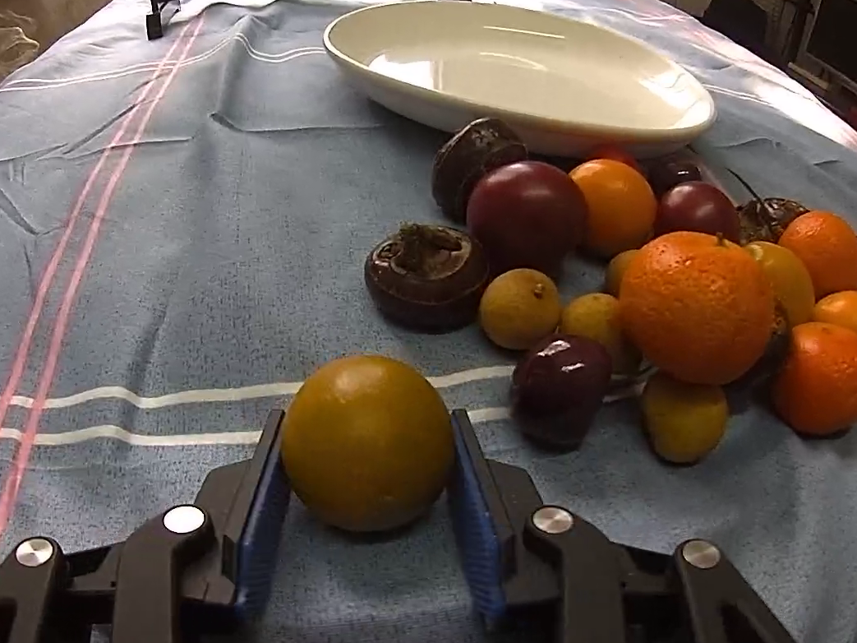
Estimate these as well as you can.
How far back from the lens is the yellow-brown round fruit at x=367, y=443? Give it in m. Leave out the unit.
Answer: 0.091
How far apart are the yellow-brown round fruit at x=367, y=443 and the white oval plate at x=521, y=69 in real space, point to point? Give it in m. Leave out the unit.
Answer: 0.321
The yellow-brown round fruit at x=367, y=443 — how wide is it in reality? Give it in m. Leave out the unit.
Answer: 0.035
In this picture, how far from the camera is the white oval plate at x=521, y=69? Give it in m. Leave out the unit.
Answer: 0.324
